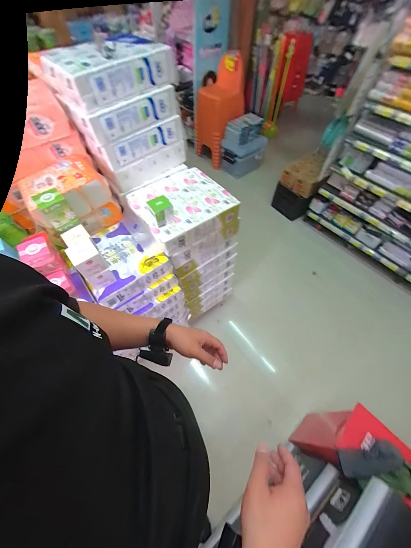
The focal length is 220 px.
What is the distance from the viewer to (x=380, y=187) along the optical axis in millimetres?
1450

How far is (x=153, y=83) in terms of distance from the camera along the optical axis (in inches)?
27.48

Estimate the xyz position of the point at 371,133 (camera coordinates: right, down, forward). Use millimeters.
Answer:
(1023, -863, 1369)

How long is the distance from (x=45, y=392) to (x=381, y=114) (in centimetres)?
189.6

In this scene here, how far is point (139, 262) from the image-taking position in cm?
80.3

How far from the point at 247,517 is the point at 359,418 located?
0.744 metres

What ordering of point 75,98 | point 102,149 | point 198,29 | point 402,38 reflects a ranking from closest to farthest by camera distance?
point 75,98 → point 102,149 → point 402,38 → point 198,29

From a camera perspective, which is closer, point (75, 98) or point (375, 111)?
point (75, 98)

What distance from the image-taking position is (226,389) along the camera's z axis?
1926mm

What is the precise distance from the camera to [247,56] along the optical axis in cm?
168.9

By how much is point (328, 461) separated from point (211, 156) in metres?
2.464

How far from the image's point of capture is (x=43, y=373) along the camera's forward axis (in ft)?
0.875

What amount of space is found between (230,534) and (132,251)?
2.439 ft

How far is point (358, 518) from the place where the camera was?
54.8 centimetres

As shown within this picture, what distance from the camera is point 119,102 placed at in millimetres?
676

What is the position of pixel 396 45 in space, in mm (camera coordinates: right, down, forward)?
(1060, -1268, 1237)

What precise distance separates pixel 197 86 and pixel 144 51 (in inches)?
62.74

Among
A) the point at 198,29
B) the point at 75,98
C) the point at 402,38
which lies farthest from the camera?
the point at 198,29

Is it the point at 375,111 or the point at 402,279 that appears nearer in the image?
the point at 375,111

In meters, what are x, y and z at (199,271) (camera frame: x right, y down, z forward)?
(-0.029, -0.010, 1.032)

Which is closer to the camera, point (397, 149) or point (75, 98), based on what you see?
point (75, 98)

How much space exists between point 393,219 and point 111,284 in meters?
1.826

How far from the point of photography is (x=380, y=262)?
1.704 metres
